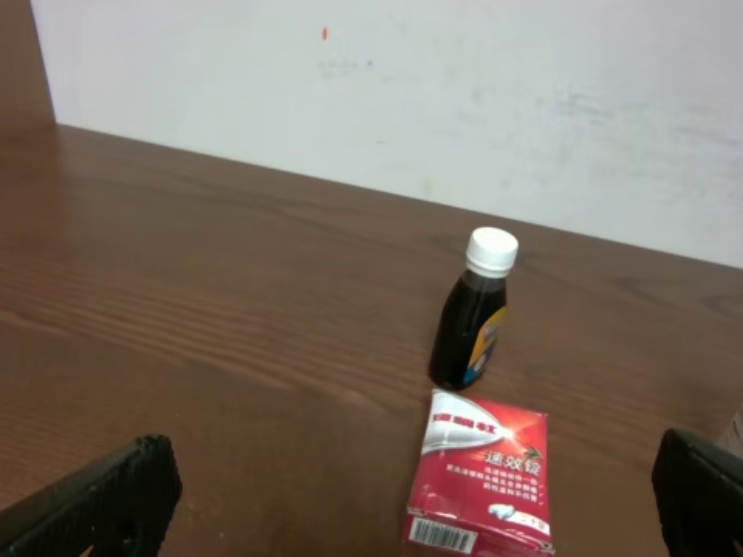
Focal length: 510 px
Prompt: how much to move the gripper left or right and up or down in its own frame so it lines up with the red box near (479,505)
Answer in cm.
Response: Right: 3.6 centimeters / down: 12.8 centimeters

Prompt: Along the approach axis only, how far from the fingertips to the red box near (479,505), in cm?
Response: Approximately 9.5 centimeters

